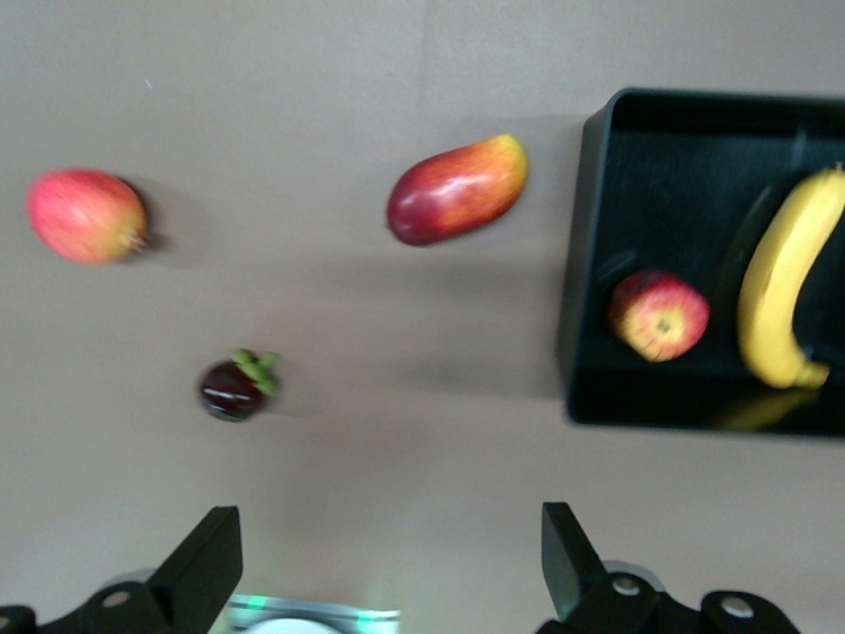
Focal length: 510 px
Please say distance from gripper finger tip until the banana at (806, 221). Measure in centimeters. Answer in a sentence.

From the fingertips, the distance to the banana at (806, 221) comes to 40.7cm.

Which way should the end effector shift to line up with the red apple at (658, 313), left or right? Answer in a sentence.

To reach the red apple at (658, 313), the hand has to go right.

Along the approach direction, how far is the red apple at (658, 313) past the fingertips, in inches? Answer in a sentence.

The approach-axis offset between the TCP and the red apple at (658, 313) is 9.4in.

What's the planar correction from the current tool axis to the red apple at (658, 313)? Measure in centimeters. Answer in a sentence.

The in-plane displacement from the gripper axis to the red apple at (658, 313) amounts to 19.0cm to the right and 4.9cm up.

